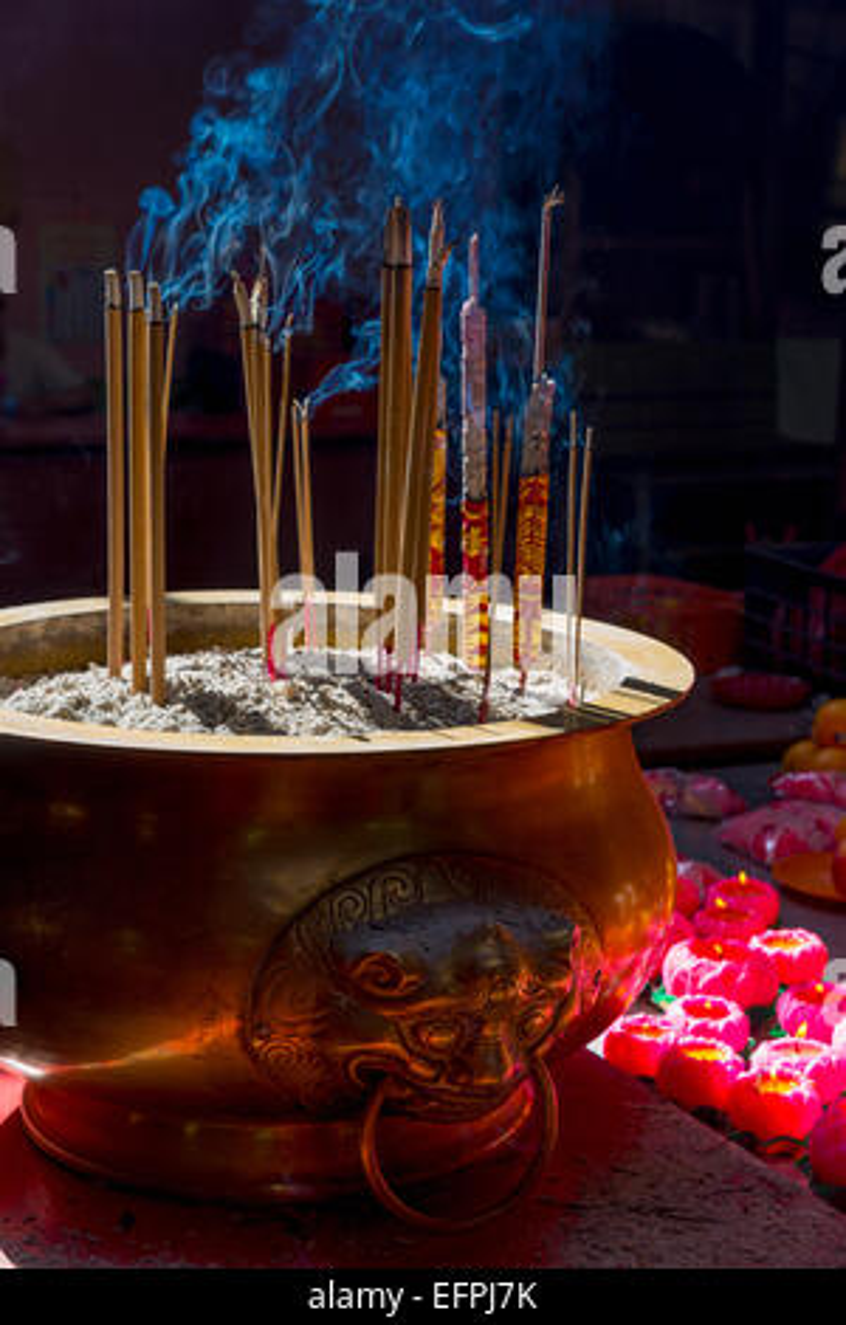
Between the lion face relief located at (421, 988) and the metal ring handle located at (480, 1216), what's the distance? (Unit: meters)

0.14 meters.

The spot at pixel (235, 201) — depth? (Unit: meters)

1.96 meters.

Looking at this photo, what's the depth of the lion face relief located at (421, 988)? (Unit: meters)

1.06 meters.

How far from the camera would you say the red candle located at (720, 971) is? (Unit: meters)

1.50 meters.

